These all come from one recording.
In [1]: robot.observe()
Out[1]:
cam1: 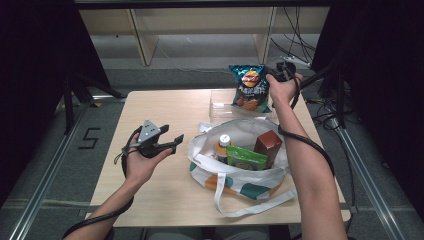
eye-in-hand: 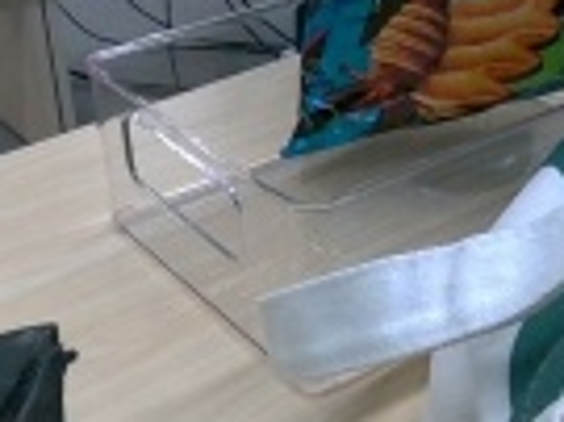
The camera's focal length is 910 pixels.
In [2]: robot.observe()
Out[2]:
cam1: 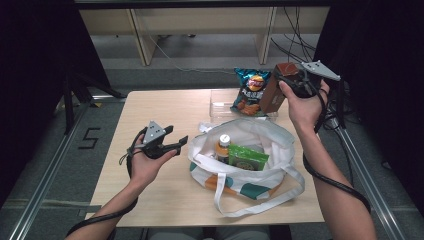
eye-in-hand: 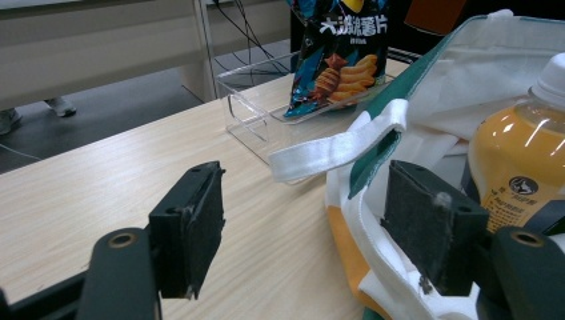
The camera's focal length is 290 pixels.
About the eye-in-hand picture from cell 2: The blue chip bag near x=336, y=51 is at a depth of 35.3 cm.
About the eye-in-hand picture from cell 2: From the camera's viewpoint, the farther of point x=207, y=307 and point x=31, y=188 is point x=31, y=188.
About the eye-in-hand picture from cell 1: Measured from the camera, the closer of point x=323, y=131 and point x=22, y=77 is point x=323, y=131.
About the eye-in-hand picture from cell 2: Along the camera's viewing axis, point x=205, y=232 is 8.2 cm out.
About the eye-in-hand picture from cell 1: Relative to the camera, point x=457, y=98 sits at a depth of 41.1 cm.
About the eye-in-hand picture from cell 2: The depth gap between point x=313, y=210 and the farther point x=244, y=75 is 9.3 cm.
